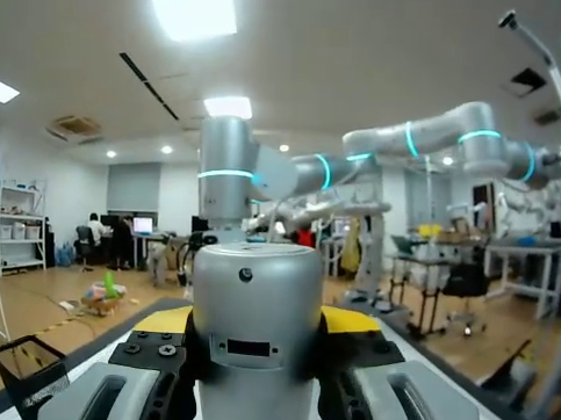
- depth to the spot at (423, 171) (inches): 182.2
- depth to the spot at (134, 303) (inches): 95.8
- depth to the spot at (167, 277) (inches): 136.5
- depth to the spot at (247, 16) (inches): 60.8
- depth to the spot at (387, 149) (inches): 26.1
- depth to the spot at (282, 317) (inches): 2.9
